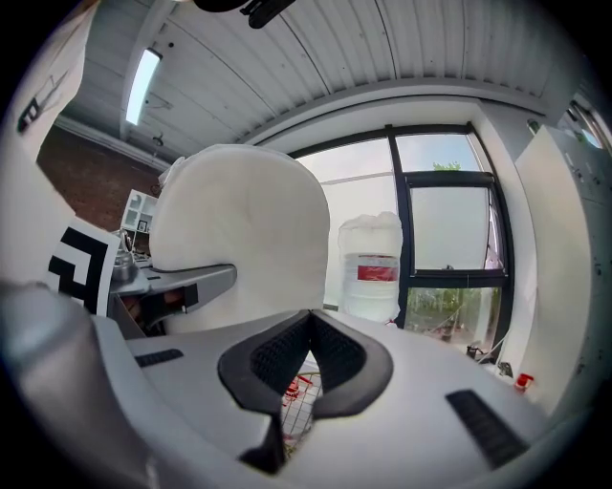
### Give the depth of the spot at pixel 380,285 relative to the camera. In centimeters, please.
48.2 cm.

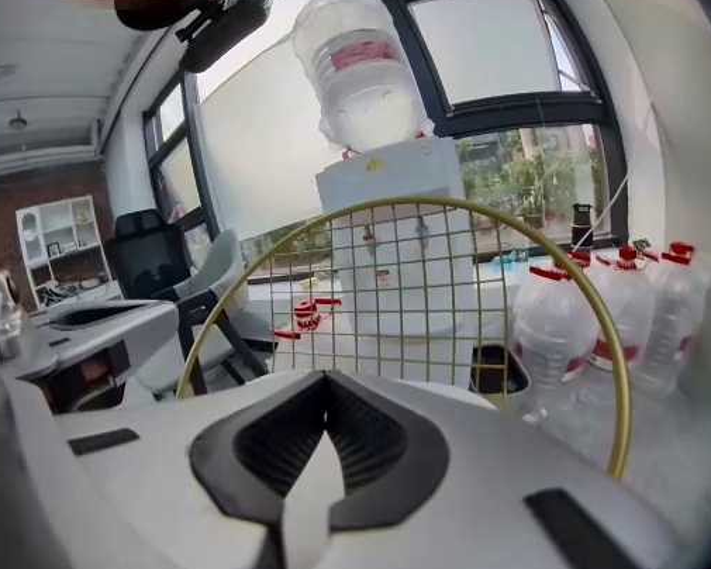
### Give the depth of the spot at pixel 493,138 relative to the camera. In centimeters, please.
85.3 cm.

